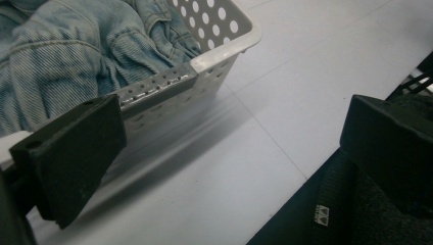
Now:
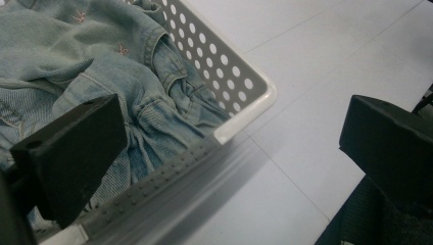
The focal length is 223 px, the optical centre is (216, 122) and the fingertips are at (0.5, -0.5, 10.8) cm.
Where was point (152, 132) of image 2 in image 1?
[126, 62]
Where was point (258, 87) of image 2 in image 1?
[244, 28]
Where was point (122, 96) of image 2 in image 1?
[95, 22]
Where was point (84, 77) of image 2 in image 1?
[55, 2]
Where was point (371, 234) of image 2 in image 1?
[345, 197]
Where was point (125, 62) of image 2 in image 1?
out of view
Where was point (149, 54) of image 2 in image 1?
out of view
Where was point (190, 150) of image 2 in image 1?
[162, 74]
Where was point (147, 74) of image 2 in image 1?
[126, 8]
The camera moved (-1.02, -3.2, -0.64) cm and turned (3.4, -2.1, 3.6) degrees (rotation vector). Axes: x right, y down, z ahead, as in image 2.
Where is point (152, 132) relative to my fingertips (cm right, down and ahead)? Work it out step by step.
In image 1: (126, 62)
Lens distortion: small
Corrected for the turn = (126, 62) rotated by (-3.4, 2.1, -3.6) degrees = (133, 82)
Shift in y = 82 − 132 = -50 px
Pixels from centre = 82 − 122 = -40 px
Depth = (focal length × move down − pixels from centre × move ahead) / shift = (223 × (-3.2) − (-40) × (-0.64)) / (-50) = (-713.6 − 25.6) / (-50) = -739.2 / (-50) = 14.8 cm
Right of the camera = (x − centre x) × depth / focal length = (152 − 216) × 14.8 / 223 = -4.2 cm
Down from the camera = (y − centre y) × depth / focal length = (132 − 122) × 14.8 / 223 = 0.7 cm
From the fingertips = (right, down, depth) − fingertips = (-4.2, 0.7, 14.8) − (0.5, -0.5, 10.8) = (-4.7, 1.2, 4.0) cm
Between the fingers? no
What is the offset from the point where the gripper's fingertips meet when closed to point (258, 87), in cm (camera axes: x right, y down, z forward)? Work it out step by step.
In image 1: (244, 28)
Lens distortion: small
Corrected for the turn = (244, 28) rotated by (-3.4, 2.1, -3.6) degrees = (246, 41)
Shift in y = 41 − 87 = -46 px
Pixels from centre = 41 − 122 = -81 px
Depth = (focal length × move down − pixels from centre × move ahead) / shift = (223 × (-3.2) − (-81) × (-0.64)) / (-46) = (-713.6 − 51.84) / (-46) = -765.44 / (-46) = 16.6 cm
Right of the camera = (x − centre x) × depth / focal length = (258 − 216) × 16.6 / 223 = 3.1 cm
Down from the camera = (y − centre y) × depth / focal length = (87 − 122) × 16.6 / 223 = -2.6 cm
From the fingertips = (right, down, depth) − fingertips = (3.1, -2.6, 16.6) − (0.5, -0.5, 10.8) = (2.6, -2.1, 5.8) cm
Between the fingers? no
